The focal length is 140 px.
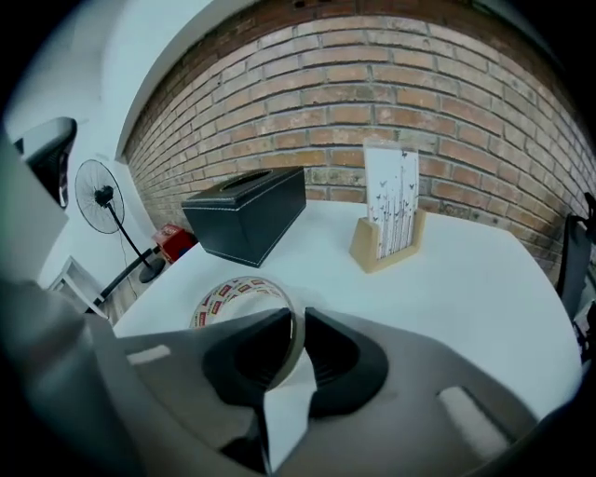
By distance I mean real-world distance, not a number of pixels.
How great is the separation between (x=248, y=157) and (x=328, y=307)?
562 mm

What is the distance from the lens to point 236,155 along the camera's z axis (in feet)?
1.629

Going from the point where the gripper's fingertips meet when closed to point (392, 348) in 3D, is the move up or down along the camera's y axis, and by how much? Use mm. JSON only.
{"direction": "down", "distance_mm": 51}

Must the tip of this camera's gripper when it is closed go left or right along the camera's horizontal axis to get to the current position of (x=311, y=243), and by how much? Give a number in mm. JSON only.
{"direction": "right", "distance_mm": 30}

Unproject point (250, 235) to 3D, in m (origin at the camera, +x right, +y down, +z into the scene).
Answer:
(-0.057, -0.002, 0.166)

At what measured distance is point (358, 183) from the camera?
0.404 m

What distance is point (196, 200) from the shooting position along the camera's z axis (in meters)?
0.161

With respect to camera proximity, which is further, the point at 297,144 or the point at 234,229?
the point at 297,144

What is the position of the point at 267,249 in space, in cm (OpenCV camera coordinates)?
(-4.4, 1.9, 20.8)

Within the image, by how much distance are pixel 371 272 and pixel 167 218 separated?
176.1 cm

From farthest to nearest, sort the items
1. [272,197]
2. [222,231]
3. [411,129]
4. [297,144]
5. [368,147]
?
[297,144] → [411,129] → [272,197] → [222,231] → [368,147]

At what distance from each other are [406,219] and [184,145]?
0.964 metres

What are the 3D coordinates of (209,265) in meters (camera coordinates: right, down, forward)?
(-0.142, 0.047, 0.203)

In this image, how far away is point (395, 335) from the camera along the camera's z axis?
0.340 feet

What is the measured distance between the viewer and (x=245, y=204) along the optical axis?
151mm

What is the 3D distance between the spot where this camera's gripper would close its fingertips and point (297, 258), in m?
0.101

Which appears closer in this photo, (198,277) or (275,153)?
(198,277)

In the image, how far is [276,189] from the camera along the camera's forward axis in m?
0.203

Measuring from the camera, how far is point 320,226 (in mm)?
266

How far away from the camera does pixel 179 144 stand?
0.563m

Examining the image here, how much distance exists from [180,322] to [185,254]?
0.142m

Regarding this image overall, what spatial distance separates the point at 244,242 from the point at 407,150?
9.02 inches

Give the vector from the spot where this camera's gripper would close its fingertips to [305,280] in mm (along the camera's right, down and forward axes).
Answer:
(18, 2, 66)

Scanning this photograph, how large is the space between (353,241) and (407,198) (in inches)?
3.61

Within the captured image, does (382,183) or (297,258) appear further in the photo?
(297,258)

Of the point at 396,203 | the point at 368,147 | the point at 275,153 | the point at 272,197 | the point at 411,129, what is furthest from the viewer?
the point at 275,153

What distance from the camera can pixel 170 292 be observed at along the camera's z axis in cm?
16.3
